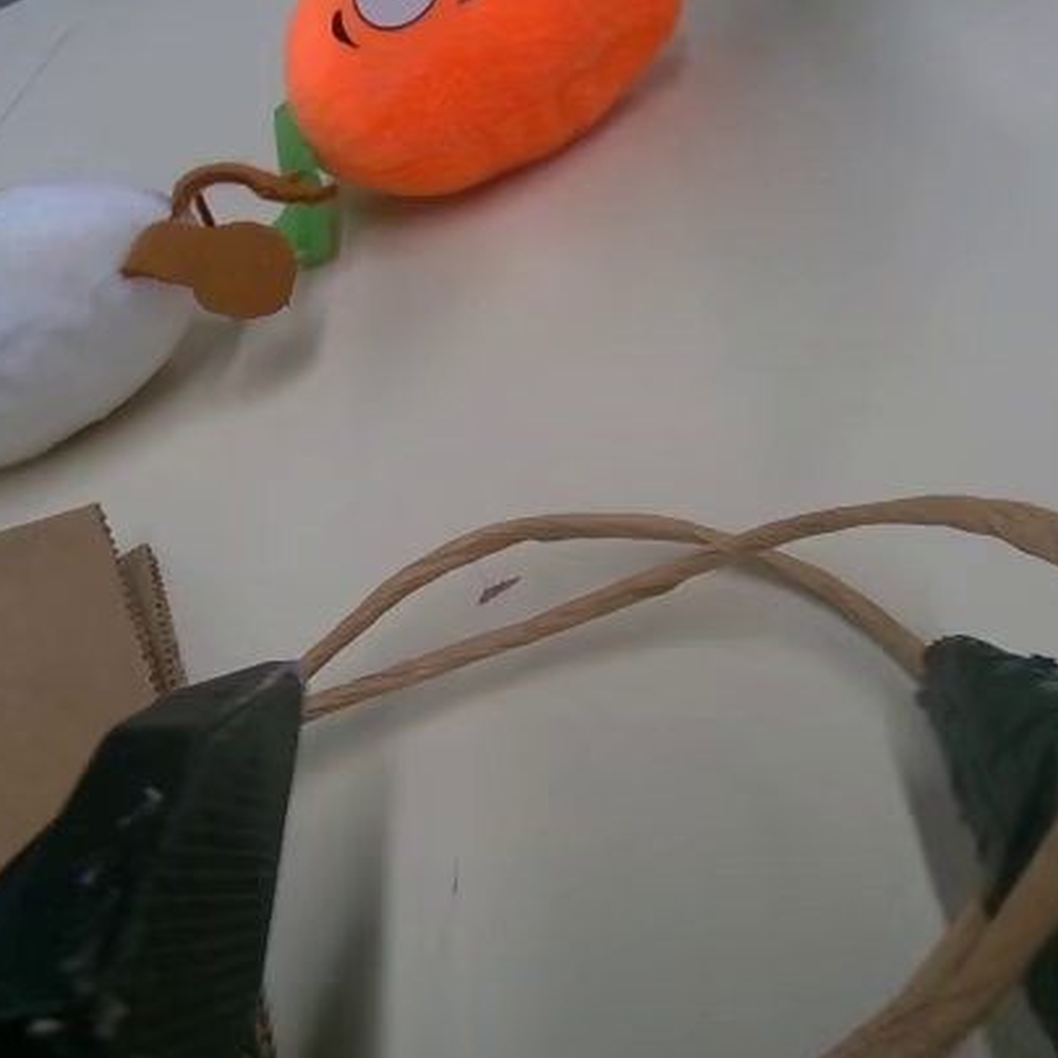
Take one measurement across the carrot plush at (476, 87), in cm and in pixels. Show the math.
Physical size ~ 7.3 cm
Endpoints: (288, 87), (628, 87)
Apparent size = 628 - 288 = 340 px
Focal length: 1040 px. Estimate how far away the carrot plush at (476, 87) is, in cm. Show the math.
Depth = focal length * physical size / apparent size = 1040 * 7.3 / 340 = 22.3 cm
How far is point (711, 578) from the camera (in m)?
0.140
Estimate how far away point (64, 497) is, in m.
0.215
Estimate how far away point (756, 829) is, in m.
0.117
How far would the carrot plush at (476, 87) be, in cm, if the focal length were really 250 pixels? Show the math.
Depth = focal length * physical size / apparent size = 250 * 7.3 / 340 = 5.4 cm
